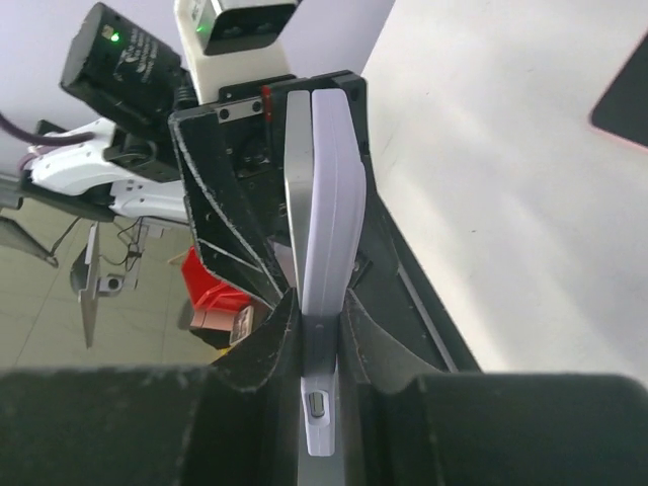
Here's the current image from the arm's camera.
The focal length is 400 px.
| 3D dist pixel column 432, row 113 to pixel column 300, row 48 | 37.0 cm. |
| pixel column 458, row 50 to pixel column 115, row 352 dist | 285.4 cm. |
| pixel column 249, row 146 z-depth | 22.6 cm. |
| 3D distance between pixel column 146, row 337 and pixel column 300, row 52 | 261.9 cm. |
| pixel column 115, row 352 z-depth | 265.0 cm. |
